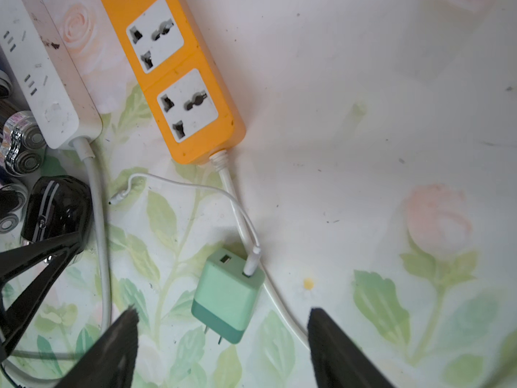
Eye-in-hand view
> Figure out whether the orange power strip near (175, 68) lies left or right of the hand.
left
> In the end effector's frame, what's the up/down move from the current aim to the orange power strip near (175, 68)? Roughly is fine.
up: 3 inches
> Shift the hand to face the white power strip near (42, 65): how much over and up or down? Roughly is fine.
left: 6 inches and up: 3 inches
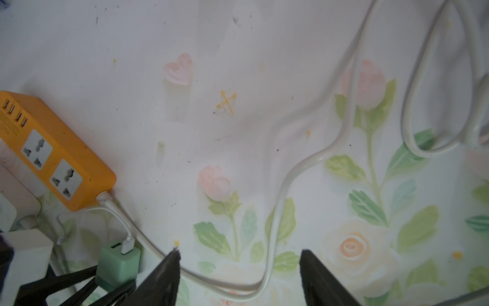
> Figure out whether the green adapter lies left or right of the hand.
left
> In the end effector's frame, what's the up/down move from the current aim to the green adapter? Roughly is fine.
down: 4 inches
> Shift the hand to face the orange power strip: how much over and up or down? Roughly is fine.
left: 9 inches and up: 1 inch
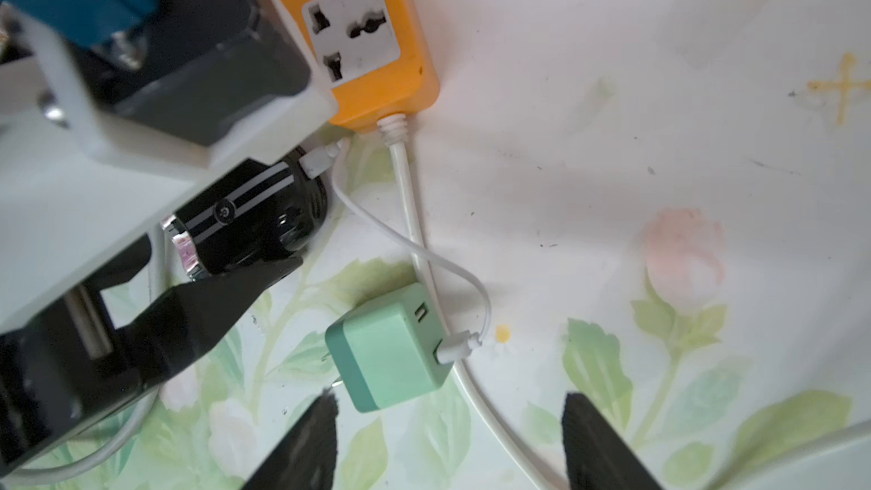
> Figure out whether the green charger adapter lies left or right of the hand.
left
